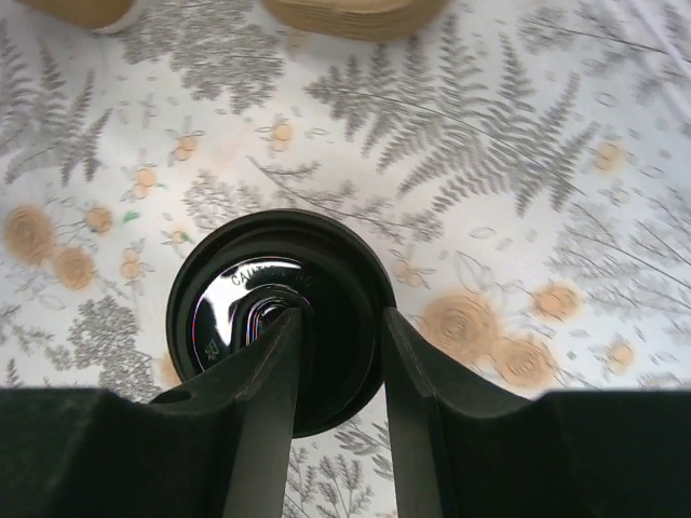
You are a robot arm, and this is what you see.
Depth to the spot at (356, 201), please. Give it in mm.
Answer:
247 mm.
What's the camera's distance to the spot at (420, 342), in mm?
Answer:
108 mm.
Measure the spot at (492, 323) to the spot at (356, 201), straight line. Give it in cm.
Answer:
10.4 cm.
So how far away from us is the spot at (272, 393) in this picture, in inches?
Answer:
3.5 in.
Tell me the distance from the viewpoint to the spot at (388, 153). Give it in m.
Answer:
0.241 m.
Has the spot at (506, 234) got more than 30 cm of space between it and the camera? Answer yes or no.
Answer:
No.
